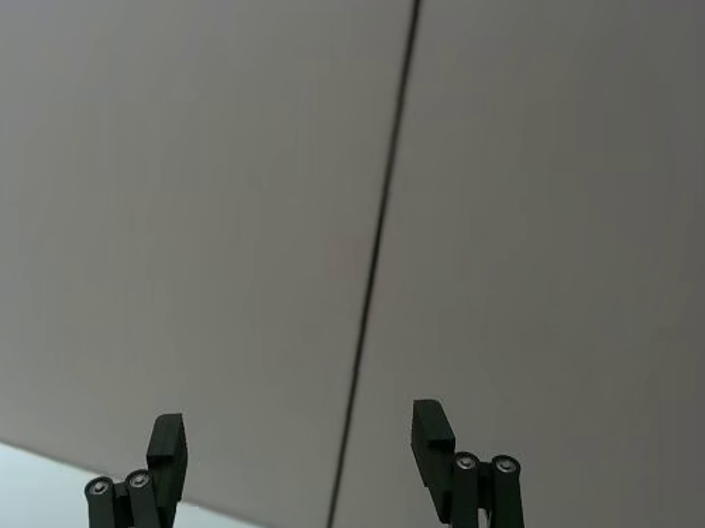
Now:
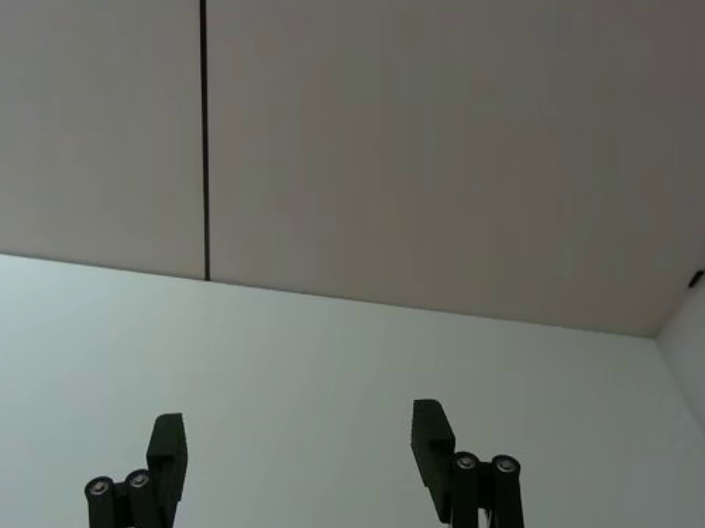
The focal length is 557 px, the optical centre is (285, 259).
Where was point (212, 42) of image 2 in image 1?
[378, 329]
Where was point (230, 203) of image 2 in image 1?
[369, 479]
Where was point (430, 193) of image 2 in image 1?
[604, 511]
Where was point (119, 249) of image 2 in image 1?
[239, 502]
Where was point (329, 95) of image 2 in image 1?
[495, 393]
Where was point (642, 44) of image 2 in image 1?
out of view
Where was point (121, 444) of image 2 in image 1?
out of view
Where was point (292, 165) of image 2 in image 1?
hidden
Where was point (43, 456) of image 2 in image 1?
out of view
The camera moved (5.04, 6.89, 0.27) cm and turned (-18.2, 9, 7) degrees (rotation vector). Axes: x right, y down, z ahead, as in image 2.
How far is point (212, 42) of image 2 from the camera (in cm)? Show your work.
Same point in image 1: (378, 329)
Lens distortion: small
Corrected for the turn = (378, 329) rotated by (18.2, -9, -7) degrees = (287, 144)
Shift in y = 144 - 42 = 102 px
Pixels from centre = 144 - 259 = -115 px
Depth = (focal length · move down - pixels from centre · move ahead) / shift = (557 · 6.89 - (-115) · 0.27) / 102 = (3837.73 - (-31.05)) / 102 = 3868.78 / 102 = 37.9 cm
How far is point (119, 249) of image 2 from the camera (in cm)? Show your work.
Same point in image 1: (239, 502)
Lens distortion: small
Corrected for the turn = (239, 502) rotated by (18.2, -9, -7) degrees = (174, 323)
Shift in y = 323 - 249 = 74 px
Pixels from centre = 323 - 259 = 64 px
Depth = (focal length · move down - pixels from centre · move ahead) / shift = (557 · 6.89 - 64 · 0.27) / 74 = (3837.73 - 17.28) / 74 = 3820.45 / 74 = 51.6 cm
